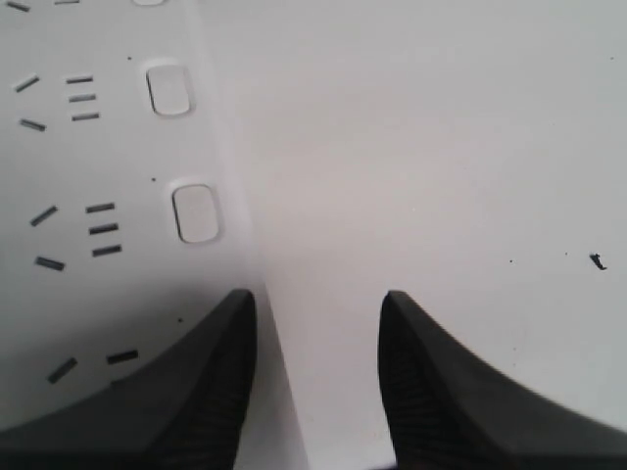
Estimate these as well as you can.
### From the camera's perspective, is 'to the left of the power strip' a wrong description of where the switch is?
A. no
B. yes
B

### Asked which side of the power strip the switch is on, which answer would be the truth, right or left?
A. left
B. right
B

